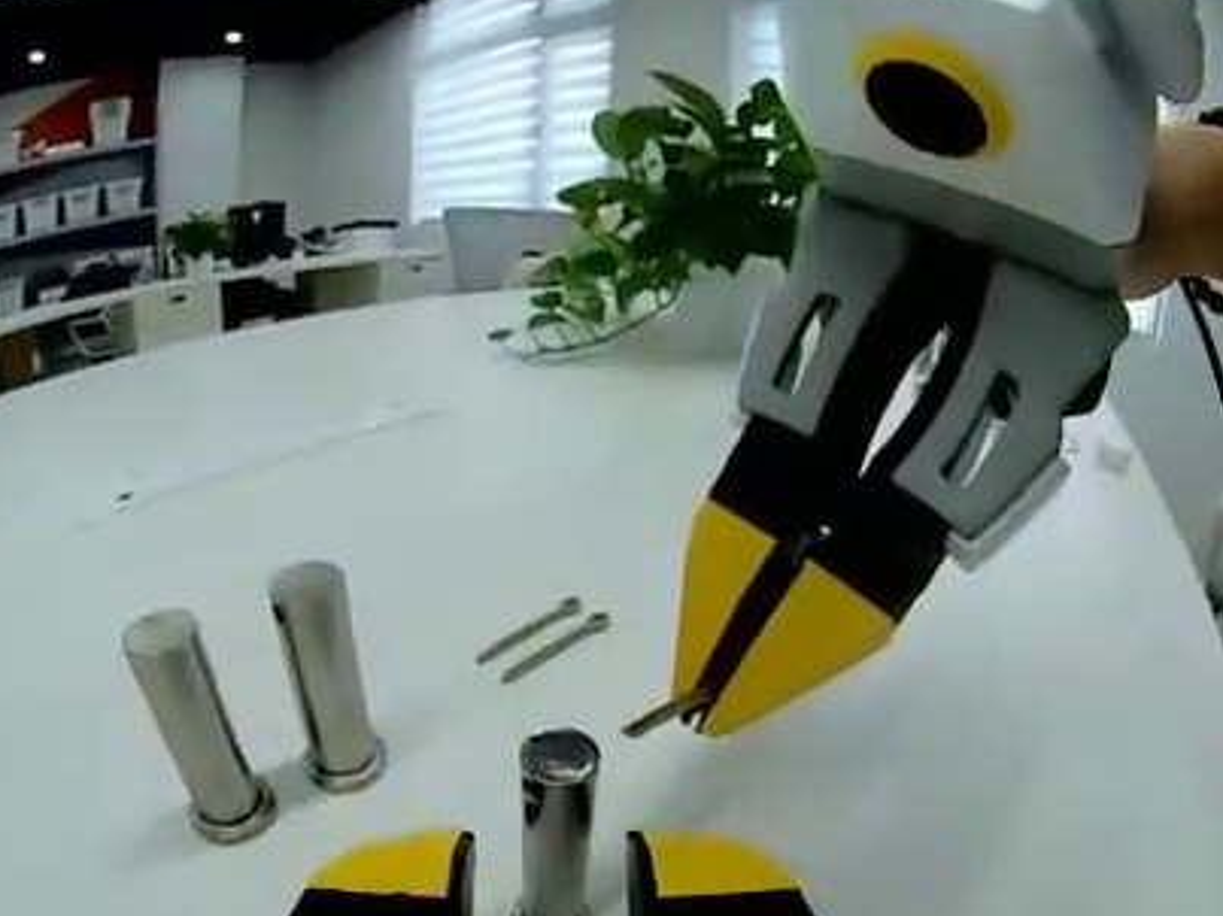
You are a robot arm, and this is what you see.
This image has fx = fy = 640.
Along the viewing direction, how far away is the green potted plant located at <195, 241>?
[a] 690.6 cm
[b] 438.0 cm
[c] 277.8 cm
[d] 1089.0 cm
[c]
